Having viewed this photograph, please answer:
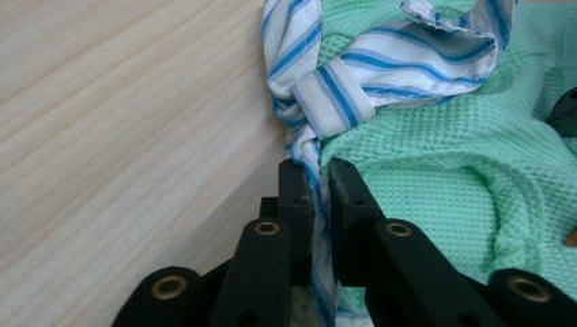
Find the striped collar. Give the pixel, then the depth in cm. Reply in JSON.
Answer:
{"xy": [354, 87], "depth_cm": 9.9}

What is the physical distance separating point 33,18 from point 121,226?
103mm

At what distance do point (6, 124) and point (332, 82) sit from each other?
12.3 centimetres

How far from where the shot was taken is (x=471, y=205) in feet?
0.34

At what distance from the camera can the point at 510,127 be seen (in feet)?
0.35

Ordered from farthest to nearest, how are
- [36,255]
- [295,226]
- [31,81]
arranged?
[31,81]
[36,255]
[295,226]

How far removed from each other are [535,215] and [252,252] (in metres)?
0.10

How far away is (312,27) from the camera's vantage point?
10.8 cm

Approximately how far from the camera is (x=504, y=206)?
0.10 m

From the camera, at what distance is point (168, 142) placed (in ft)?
0.38

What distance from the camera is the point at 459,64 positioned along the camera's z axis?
12.1cm

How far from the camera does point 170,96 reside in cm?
12.2

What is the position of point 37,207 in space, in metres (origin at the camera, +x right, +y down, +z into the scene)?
(-0.088, 0.015, 0.102)

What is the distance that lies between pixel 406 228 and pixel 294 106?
0.178 feet

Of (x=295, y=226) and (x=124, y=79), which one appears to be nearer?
(x=295, y=226)

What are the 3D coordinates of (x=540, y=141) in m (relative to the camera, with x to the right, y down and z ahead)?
(0.097, -0.009, 0.112)

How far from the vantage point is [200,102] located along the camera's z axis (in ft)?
0.40

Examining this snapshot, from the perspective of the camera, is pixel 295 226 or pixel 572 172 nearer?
pixel 295 226
